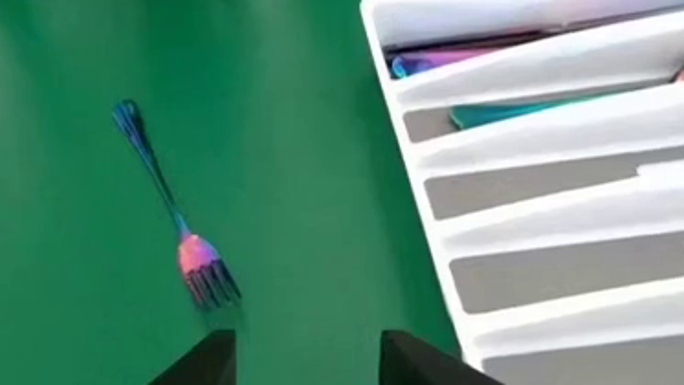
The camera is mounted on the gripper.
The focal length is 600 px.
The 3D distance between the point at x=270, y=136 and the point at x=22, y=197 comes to 0.167 metres.
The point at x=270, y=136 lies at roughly 0.398 metres from the camera.
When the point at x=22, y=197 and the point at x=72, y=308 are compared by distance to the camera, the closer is the point at x=72, y=308.
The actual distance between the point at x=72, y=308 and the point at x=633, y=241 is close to 0.308 metres.
